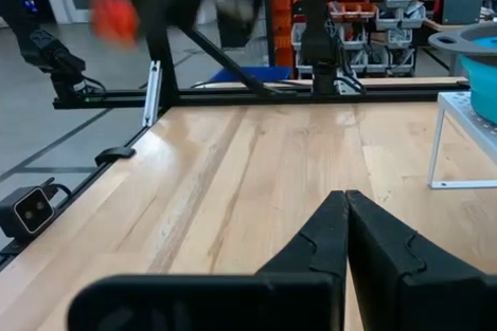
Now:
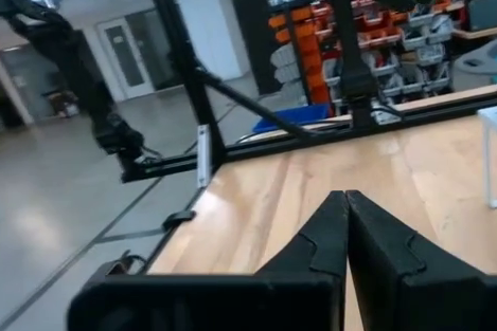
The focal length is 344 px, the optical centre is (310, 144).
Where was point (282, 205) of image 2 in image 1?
[229, 157]
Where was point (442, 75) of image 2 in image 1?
[406, 61]
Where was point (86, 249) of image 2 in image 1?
[5, 175]
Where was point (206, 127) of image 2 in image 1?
[159, 64]
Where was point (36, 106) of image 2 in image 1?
out of view
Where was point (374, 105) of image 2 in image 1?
[338, 74]
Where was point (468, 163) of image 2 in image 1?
[418, 144]
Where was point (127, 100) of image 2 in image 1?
[72, 24]
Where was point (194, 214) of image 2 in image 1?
[133, 152]
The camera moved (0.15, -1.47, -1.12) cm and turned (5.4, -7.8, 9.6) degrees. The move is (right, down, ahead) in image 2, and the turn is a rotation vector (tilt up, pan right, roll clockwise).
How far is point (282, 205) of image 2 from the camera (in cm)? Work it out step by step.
Match in image 1: (229, 157)
Lens distortion: small
With the camera's turn undone = (229, 157) rotated by (-5.4, 7.8, -9.6) degrees = (282, 198)
Disparity in y = 198 - 205 = -7 px, too small to triangulate
Depth ≈ 59.9 cm
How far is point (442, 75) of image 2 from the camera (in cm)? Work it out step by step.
Match in image 1: (406, 61)
Lens distortion: small
With the camera's turn undone = (406, 61) rotated by (-5.4, 7.8, -9.6) degrees = (443, 72)
Disparity in y = 72 - 75 = -3 px, too small to triangulate
Depth ≈ 228.6 cm
